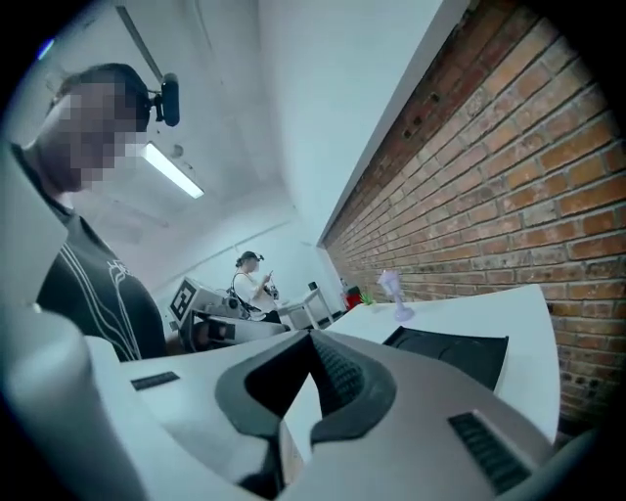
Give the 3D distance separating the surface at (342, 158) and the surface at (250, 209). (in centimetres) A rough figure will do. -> Just about 244 cm.
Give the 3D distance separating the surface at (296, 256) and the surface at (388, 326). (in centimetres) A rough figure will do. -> Just about 228 cm.
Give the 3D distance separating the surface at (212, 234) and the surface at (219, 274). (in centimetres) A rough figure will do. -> Just about 80 cm.
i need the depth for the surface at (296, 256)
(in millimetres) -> Close to 2653 mm.
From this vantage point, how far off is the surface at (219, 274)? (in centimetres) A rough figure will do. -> The camera is 252 cm from the surface at (219, 274).
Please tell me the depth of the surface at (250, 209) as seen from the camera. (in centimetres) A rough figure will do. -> Looks like 270 cm.
